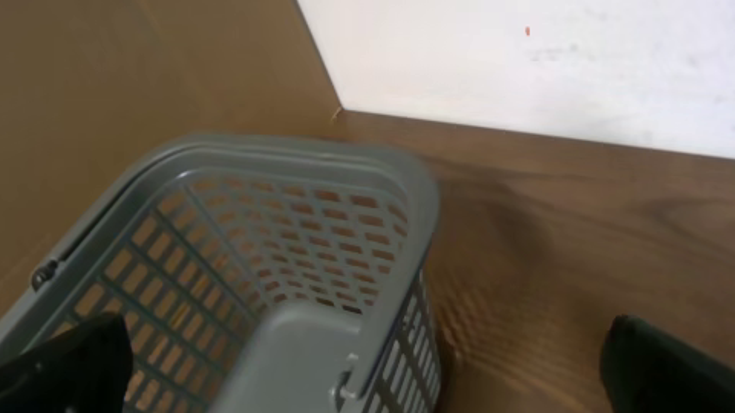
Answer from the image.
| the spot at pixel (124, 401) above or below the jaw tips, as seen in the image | below |
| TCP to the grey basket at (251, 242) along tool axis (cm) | 36.1 |
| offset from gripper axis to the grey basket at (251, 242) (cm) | 11.5 left, 22.9 down |
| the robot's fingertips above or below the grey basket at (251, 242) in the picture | below |
